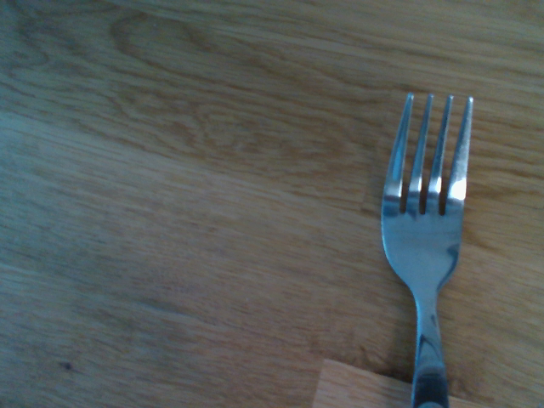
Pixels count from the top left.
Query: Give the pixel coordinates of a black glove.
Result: not in frame
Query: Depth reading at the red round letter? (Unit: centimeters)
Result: not in frame
